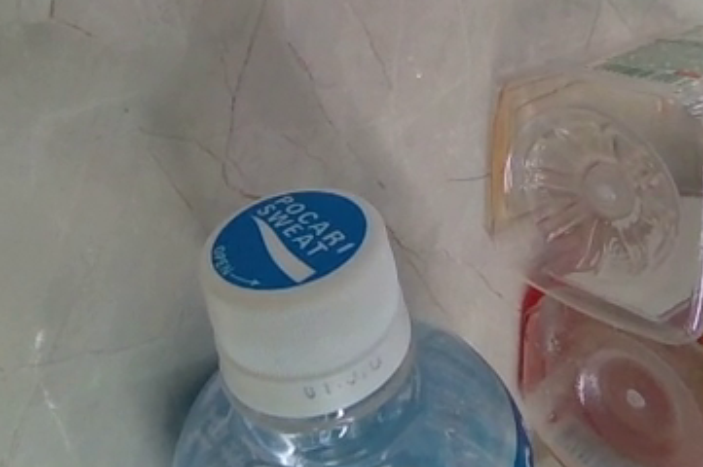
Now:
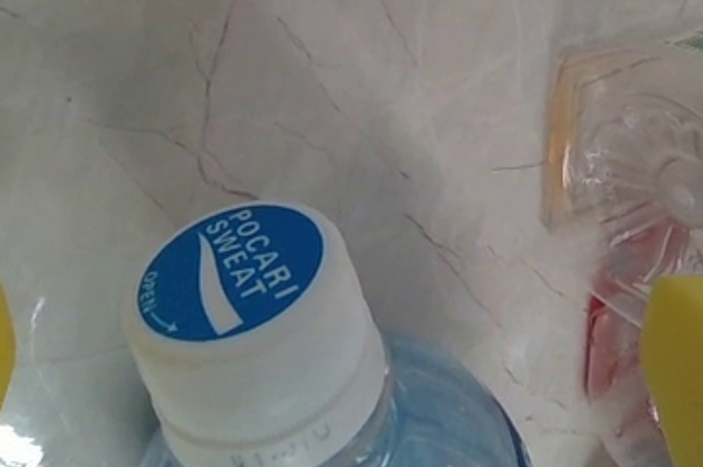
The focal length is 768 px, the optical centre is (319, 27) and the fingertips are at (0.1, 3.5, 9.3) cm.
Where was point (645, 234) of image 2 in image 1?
[574, 229]
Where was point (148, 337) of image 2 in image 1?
[234, 291]
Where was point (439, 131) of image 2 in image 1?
[407, 146]
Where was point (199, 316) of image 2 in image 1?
[276, 271]
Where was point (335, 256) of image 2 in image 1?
[376, 223]
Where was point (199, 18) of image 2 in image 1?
[229, 41]
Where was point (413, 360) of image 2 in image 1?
[423, 325]
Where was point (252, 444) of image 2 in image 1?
[321, 375]
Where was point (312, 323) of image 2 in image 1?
[365, 275]
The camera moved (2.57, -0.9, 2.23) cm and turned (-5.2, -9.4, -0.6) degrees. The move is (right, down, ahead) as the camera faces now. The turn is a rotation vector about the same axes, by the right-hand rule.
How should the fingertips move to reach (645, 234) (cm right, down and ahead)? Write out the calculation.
Same point in image 1: (574, 229)
Lens distortion: small
Corrected for the turn = (574, 229) rotated by (5.2, 9.4, 0.6) degrees = (714, 171)
Shift in x = 714 - 645 = 69 px
Pixels from centre = 714 - 319 = 395 px
Depth = (focal length · move right - pixels from centre · move ahead) / shift = (768 · 2.57 - 395 · 2.23) / 69 = (1973.76 - 880.85) / 69 = 1092.91 / 69 = 15.8 cm
Right of the camera = (x - centre x) · depth / focal length = (645 - 319) · 15.8 / 768 = 6.7 cm
Down from the camera = (y - centre y) · depth / focal length = (234 - 27) · 15.8 / 768 = 4.3 cm
From the fingertips = (right, down, depth) - fingertips = (6.7, 4.3, 15.8) - (0.1, 3.5, 9.3) = (6.6, 0.8, 6.5) cm
Between the fingers? no
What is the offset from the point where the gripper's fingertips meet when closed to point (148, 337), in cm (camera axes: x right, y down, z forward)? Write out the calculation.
Same point in image 1: (234, 291)
Lens distortion: small
Corrected for the turn = (234, 291) rotated by (5.2, 9.4, 0.6) degrees = (359, 214)
Shift in x = 359 - 148 = 211 px
Pixels from centre = 359 - 319 = 40 px
Depth = (focal length · move right - pixels from centre · move ahead) / shift = (768 · 2.57 - 40 · 2.23) / 211 = (1973.76 - 89.2) / 211 = 1884.56 / 211 = 8.9 cm
Right of the camera = (x - centre x) · depth / focal length = (148 - 319) · 8.9 / 768 = -2.0 cm
Down from the camera = (y - centre y) · depth / focal length = (337 - 27) · 8.9 / 768 = 3.6 cm
From the fingertips = (right, down, depth) - fingertips = (-2.0, 3.6, 8.9) - (0.1, 3.5, 9.3) = (-2.1, 0.1, -0.4) cm
Between the fingers? maybe
